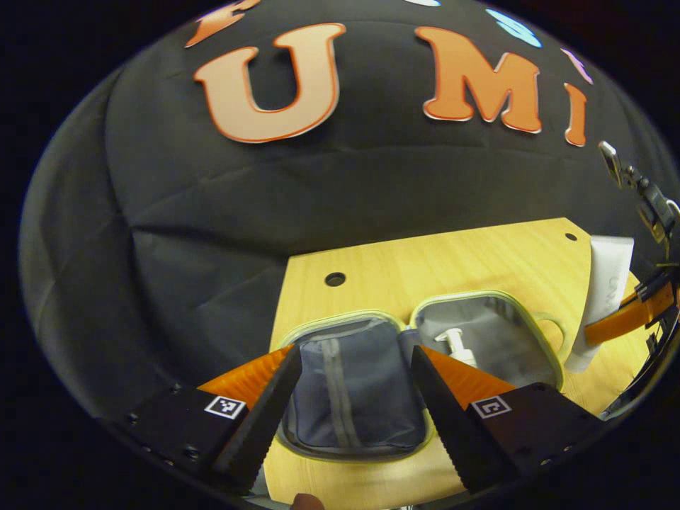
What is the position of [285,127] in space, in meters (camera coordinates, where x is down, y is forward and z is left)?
(-0.301, 0.393, 0.117)

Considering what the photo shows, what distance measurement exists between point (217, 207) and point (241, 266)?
24.9 centimetres

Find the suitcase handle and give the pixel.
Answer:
(558, 329)

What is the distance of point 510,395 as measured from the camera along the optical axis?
0.197ft

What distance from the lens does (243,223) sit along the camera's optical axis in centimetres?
56.7

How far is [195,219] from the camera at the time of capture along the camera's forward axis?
0.529 metres

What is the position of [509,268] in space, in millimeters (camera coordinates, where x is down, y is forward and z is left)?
(42, 510, -477)

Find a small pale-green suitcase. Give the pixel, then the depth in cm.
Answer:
(491, 296), 37.6 cm

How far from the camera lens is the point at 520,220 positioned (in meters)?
0.608

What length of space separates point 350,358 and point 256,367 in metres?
0.289

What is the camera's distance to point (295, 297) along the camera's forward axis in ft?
1.858

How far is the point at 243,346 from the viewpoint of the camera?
2.389ft

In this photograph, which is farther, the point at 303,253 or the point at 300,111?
the point at 303,253

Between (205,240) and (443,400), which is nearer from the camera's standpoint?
(443,400)

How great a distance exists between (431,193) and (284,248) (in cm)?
44.0

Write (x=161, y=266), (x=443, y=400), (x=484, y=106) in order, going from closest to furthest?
(x=443, y=400) < (x=484, y=106) < (x=161, y=266)

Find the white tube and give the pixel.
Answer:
(604, 297)

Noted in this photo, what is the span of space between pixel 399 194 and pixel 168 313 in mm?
829

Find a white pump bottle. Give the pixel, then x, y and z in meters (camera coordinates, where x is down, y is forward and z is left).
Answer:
[459, 347], at (0.186, 0.329, -0.208)

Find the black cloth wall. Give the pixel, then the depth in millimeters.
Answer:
(328,191), 522 millimeters

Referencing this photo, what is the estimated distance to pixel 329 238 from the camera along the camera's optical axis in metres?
0.627

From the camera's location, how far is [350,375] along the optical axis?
13.23 inches
